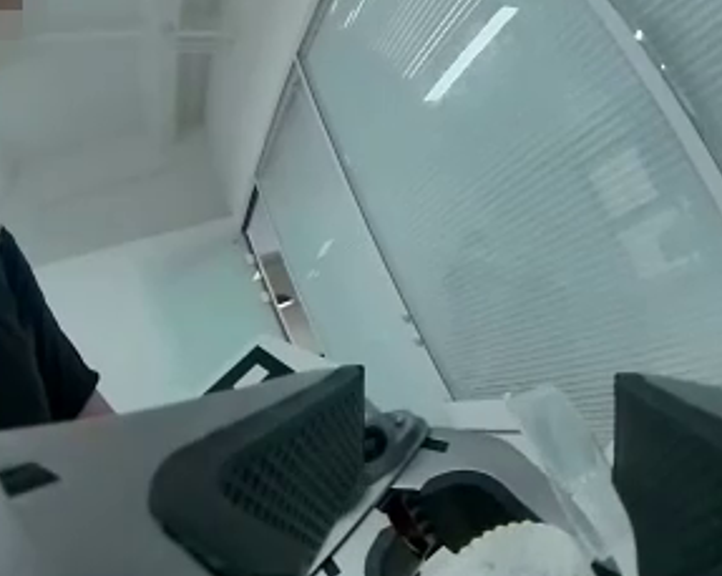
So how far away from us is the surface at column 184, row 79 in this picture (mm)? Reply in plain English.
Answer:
The camera sees the surface at column 184, row 79 at a depth of 2655 millimeters.
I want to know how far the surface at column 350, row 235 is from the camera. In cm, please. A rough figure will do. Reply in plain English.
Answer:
The surface at column 350, row 235 has a depth from the camera of 150 centimeters.
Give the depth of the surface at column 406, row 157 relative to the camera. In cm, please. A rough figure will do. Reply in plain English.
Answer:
The surface at column 406, row 157 is at a depth of 106 centimeters.
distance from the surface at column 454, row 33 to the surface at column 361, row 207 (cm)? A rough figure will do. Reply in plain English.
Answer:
The distance separating the surface at column 454, row 33 and the surface at column 361, row 207 is roughly 72 centimeters.
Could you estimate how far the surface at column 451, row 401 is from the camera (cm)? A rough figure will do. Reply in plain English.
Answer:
The distance between the lens and the surface at column 451, row 401 is 132 centimeters.
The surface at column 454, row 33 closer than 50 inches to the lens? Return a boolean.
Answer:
true
